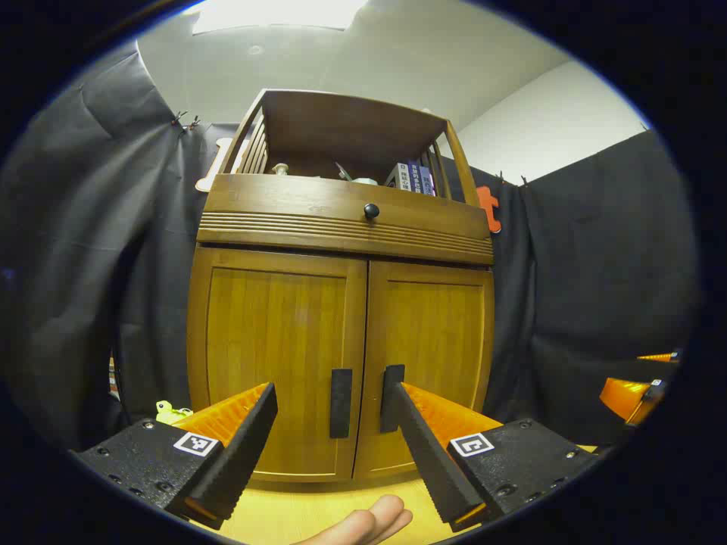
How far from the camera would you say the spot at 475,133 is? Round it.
61 in

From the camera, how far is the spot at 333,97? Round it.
21 in

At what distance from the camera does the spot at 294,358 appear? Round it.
13 in

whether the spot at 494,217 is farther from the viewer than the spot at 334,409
yes

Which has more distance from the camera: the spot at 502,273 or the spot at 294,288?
the spot at 502,273

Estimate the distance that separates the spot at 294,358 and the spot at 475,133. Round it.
85 in

